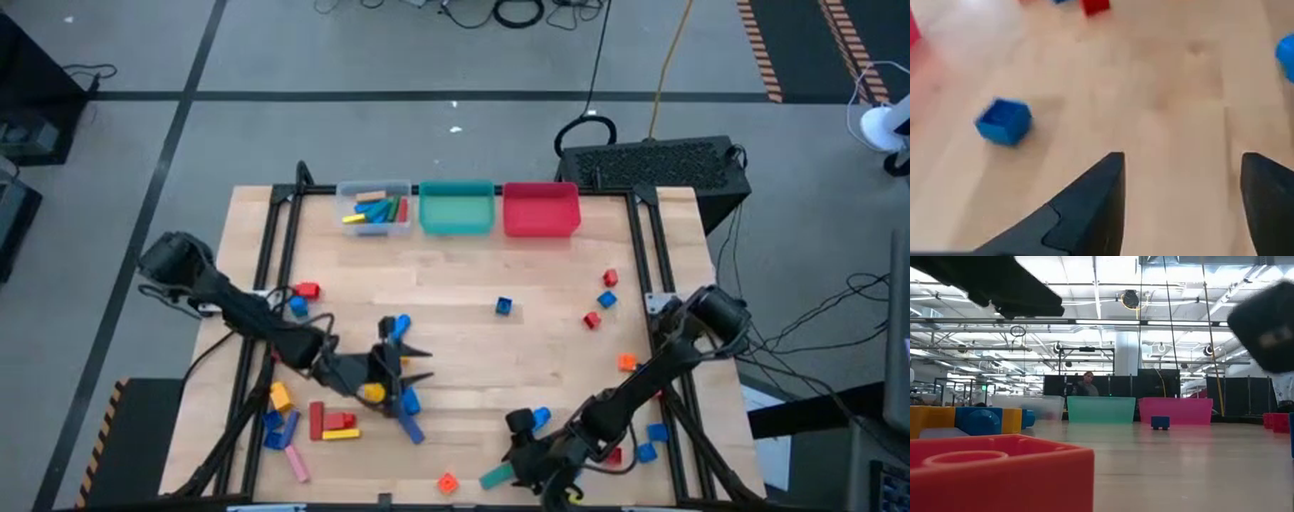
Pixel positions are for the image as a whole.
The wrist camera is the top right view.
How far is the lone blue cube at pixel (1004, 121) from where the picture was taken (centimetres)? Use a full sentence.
The estimated depth of the lone blue cube at pixel (1004, 121) from the camera is 32.2 centimetres.
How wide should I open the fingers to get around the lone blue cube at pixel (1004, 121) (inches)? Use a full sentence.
The width across the lone blue cube at pixel (1004, 121) works out to 1.5 inches.
